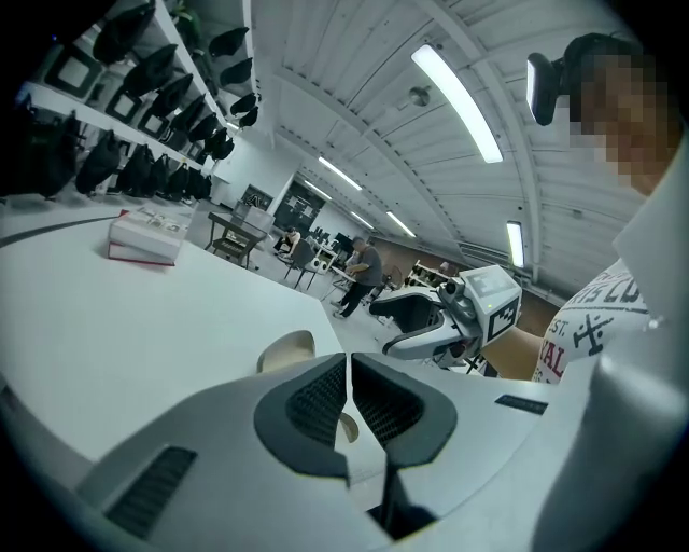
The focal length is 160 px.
Operator: distance camera the spot at pixel <294, 154>
Tell me briefly.
Robot: The depth of the spot at pixel <294, 154> is 3.79 m.
Operator: Compute the depth of the spot at pixel <373, 198> in camera coordinates. Tell me briefly.
Robot: The distance between the lens and the spot at pixel <373, 198> is 4.10 m.
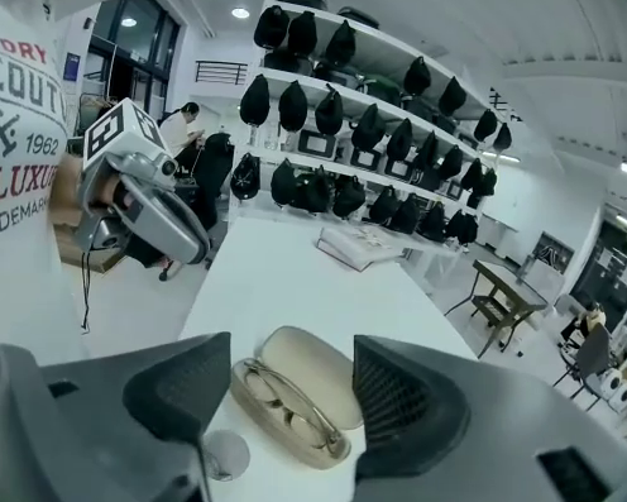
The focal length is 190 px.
Operator: distance camera the spot at pixel <411, 302>
Tell me briefly.
Robot: The depth of the spot at pixel <411, 302> is 0.48 m.
Operator: Compute the depth of the spot at pixel <331, 219> in camera coordinates. Tell me briefly.
Robot: The distance between the lens and the spot at pixel <331, 219> is 1.22 m.
